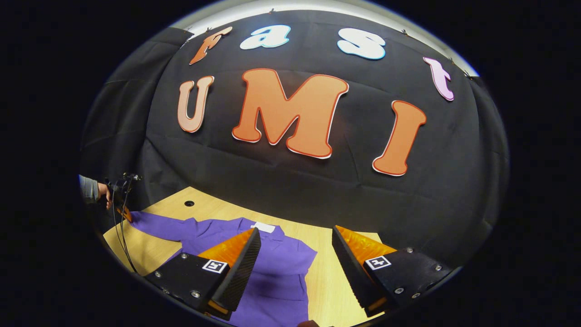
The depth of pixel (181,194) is 24.4 inches.
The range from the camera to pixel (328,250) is 18.3 inches.
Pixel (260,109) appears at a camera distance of 17.2 inches.
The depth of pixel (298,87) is 15.2 inches.
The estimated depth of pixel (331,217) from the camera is 22.7 inches.
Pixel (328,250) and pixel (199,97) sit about 35.0 inches from each other.
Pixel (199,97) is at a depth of 18.4 inches.
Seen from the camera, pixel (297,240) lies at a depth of 19.6 inches.
